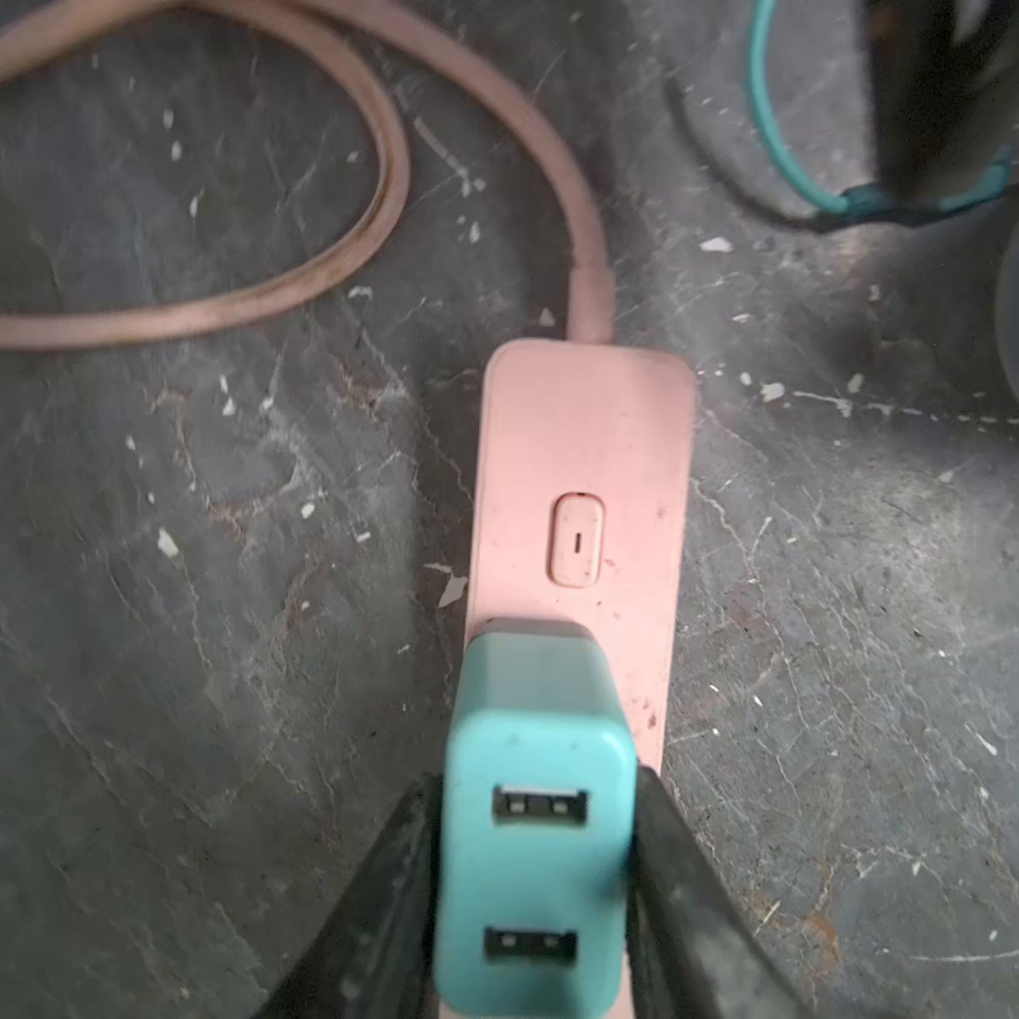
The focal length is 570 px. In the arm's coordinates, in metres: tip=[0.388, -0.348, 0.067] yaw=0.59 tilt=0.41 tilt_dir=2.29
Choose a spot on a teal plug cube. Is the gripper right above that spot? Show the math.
Teal plug cube: at (535, 847)
Where the gripper would land: (531, 809)
Error right in the picture ≈ 0.001 m
Error up in the picture ≈ 0.007 m, ignoring height (the point only appears below the landing spot because of the viewpoint)
Picture right, in the arm's axes = (cos(yaw), sin(yaw)) = (cos(0.59), sin(0.59)) = (0.831, 0.556)
Picture up, in the arm's axes = (-sin(yaw), cos(yaw)) = (-0.556, 0.831)
Move = error right × picture right + error up × picture up = 0.001 × (0.831, 0.556) + 0.007 × (-0.556, 0.831) = (-0.003, 0.006) m
Target = tip + move = (0.388, -0.348) + (-0.003, 0.006) = (0.385, -0.342) m
Length of the move = √((-0.003)² + 0.006²) = 0.007 m
Lined up (within 0.02 m)? 0.007 < 0.02, so yes
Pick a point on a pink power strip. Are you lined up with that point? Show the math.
Pink power strip: at (586, 443)
Where the gripper would land: (531, 809)
Error right in the picture ≈ 0.010 m
Error up in the picture ≈ 0.057 m
Picture right, in the arm's axes = (cos(yaw), sin(yaw)) = (cos(0.59), sin(0.59)) = (0.831, 0.556)
Picture up, in the arm's axes = (-sin(yaw), cos(yaw)) = (-0.556, 0.831)
Move = error right × picture right + error up × picture up = 0.010 × (0.831, 0.556) + 0.057 × (-0.556, 0.831) = (-0.023, 0.053) m
Target = tip + move = (0.388, -0.348) + (-0.023, 0.053) = (0.365, -0.295) m
Length of the move = √((-0.023)² + 0.053²) = 0.058 m
Lined up (within 0.02 m)? 0.058 ≥ 0.02, so no
